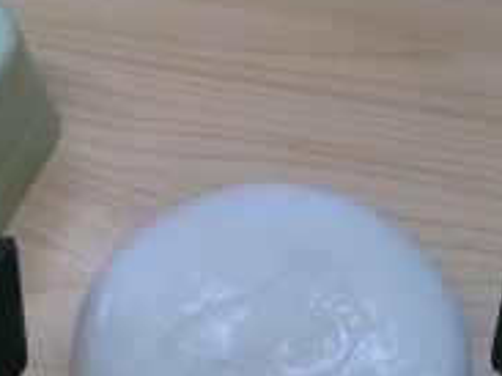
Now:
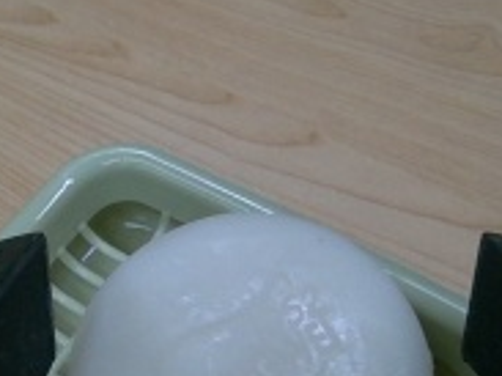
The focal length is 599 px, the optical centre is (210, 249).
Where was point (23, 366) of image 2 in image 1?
on the gripper
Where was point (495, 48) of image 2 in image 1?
out of view
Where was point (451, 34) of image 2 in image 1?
out of view
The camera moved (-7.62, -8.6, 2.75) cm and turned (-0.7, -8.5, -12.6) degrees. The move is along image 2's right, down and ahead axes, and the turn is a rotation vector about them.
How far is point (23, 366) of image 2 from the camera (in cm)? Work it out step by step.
In image 1: it moves with the camera, so can't triangulate
Depth by eye ≈ 8.2 cm
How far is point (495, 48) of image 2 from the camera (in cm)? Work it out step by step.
In image 1: out of view, so can't triangulate
Depth by eye ≈ 20.8 cm
